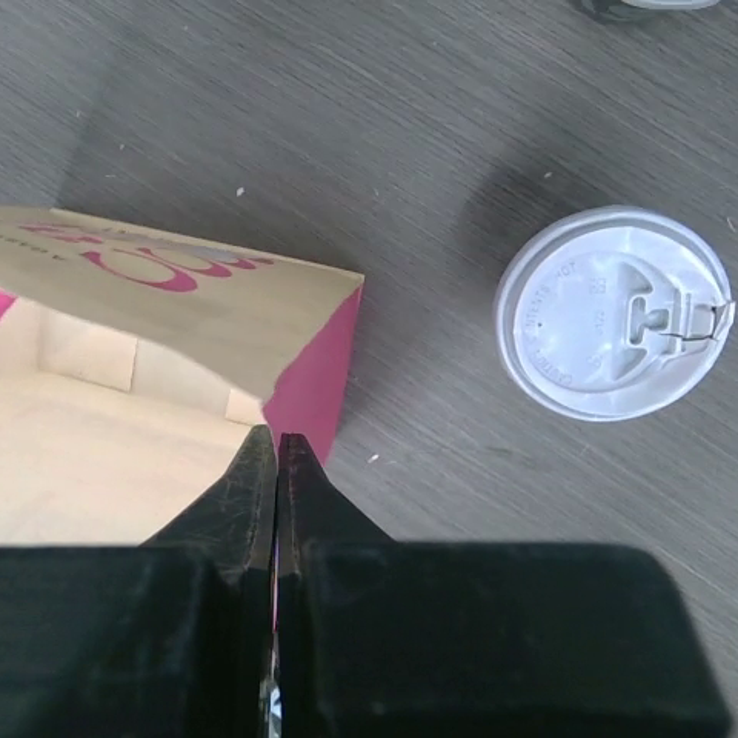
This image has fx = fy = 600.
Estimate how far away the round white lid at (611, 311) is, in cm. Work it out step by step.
True span ≈ 8.6 cm
Edges: (577, 216), (648, 411)
Apparent span = sqrt((648 - 577)^2 + (411 - 216)^2) = 208 px
Distance from the camera = focal length * true span / apparent span = 600 * 8.6 / 208 = 24.8 cm
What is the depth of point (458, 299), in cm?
35.1
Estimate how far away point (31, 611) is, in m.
0.032
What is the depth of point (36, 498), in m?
0.281
